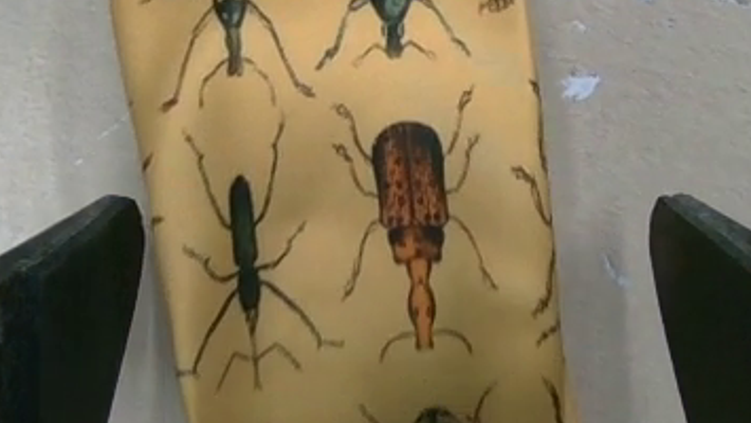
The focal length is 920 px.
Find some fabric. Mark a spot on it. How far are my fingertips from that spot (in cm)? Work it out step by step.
Where the fingertips would meet: pixel (394, 213), depth ≈ 15.0 cm
Fabric: pixel (322, 28), depth ≈ 11.7 cm
Forward = object depth - fingertip depth = 11.7 - 15.0 = -3.3 cm
Right of the fingertips ≈ -0.9 cm
Down from the fingertips ≈ -2.7 cm
Straight-line distance = √(forward² + right² + down²) = √((-3.3)² + (-0.9)² + (-2.7)²) = 4.4 cm
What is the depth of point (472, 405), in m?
0.12
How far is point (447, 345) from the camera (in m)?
0.12
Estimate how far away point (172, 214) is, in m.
0.11
